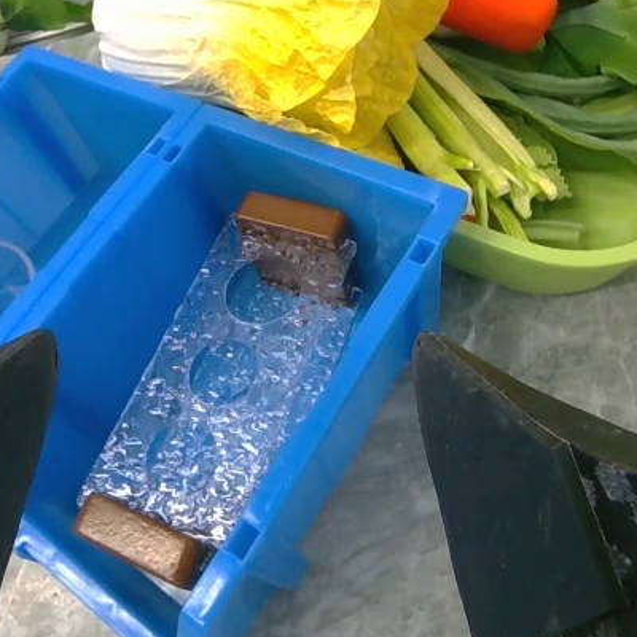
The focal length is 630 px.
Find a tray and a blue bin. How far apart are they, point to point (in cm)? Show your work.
Tray: pixel (633, 225), depth ≈ 35.6 cm
Blue bin: pixel (109, 292), depth ≈ 32.1 cm
Offset in the image plane ≈ 29.4 cm
Depth offset = 35.6 - 32.1 = 3.5 cm
Straight-line distance = √(offset in the image plane² + depth offset²) = √(29.4² + 3.5²) = 29.6 cm
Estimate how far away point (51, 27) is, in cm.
60.2
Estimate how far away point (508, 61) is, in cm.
41.2
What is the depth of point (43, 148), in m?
0.440
